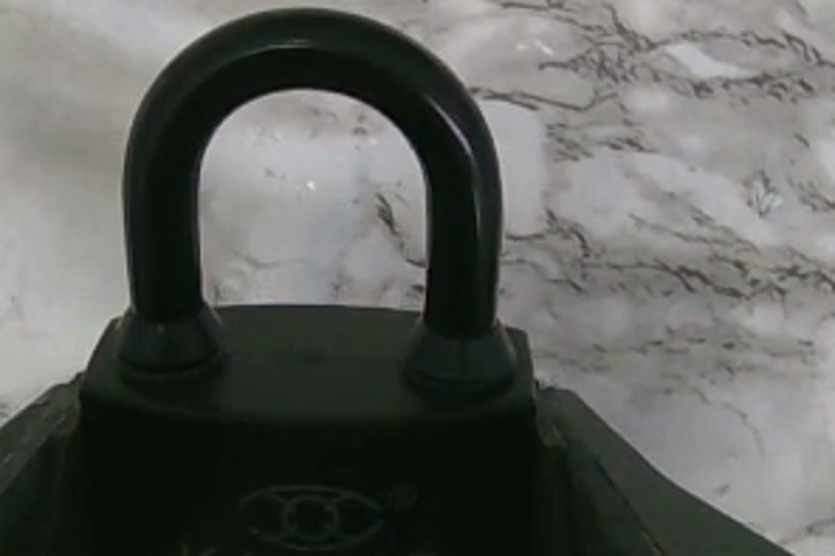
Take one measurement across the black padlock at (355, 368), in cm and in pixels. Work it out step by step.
True size ~ 5.2 cm
Endpoints: (88, 368), (528, 368)
Apparent size = 528 - 88 = 440 px
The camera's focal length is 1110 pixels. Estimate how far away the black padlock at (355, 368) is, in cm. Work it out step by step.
Depth = focal length * true size / apparent size = 1110 * 5.2 / 440 = 13.1 cm
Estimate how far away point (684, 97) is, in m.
0.25
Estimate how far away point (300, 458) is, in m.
0.12
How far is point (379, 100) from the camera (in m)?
0.11
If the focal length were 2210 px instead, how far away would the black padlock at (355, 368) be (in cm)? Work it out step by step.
Depth = focal length * true size / apparent size = 2210 * 5.2 / 440 = 26.1 cm
